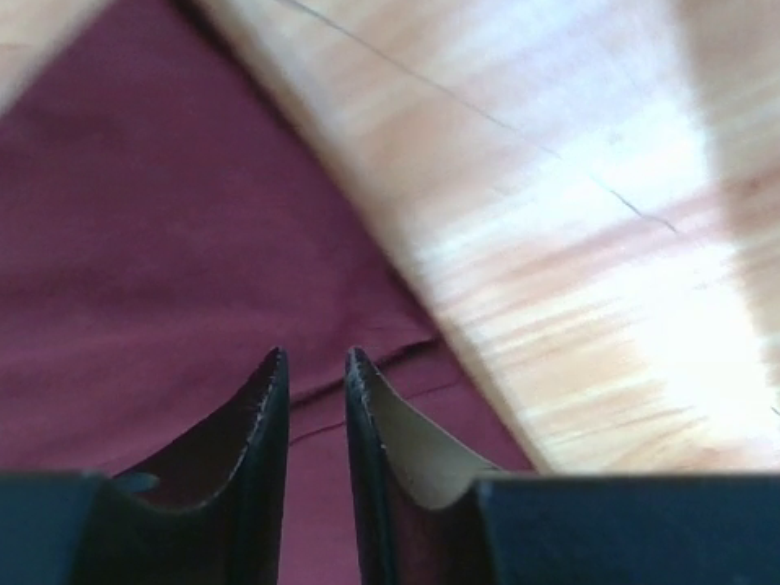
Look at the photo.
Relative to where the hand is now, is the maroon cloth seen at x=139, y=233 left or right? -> left
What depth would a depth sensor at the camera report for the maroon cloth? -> 7.1 inches
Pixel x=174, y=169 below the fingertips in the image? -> no
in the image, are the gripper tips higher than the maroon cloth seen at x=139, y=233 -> no
